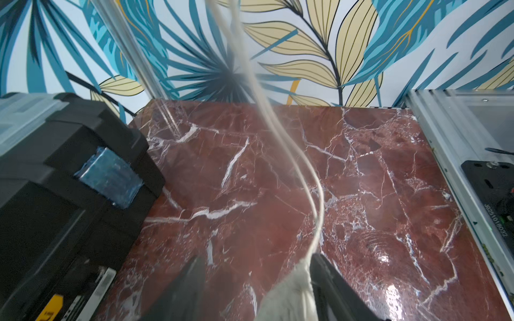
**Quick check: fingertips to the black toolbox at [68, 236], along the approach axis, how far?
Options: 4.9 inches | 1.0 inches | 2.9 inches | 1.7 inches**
2.9 inches

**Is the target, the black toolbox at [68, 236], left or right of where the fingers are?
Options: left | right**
left

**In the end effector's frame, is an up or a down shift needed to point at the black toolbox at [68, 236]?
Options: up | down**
down

